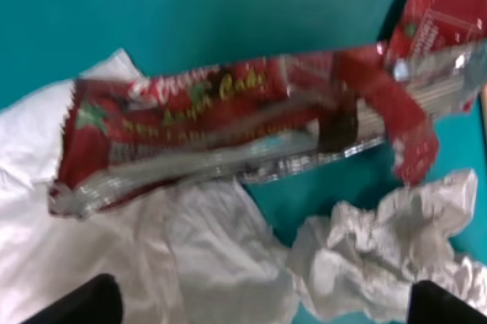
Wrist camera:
If the teal tray located at (6, 6) were picked up and set down at the white tissue located at (365, 253), it would have traveled across the image to the right.
Vertical direction in the photo, the white tissue located at (365, 253) to the teal tray located at (6, 6): up.
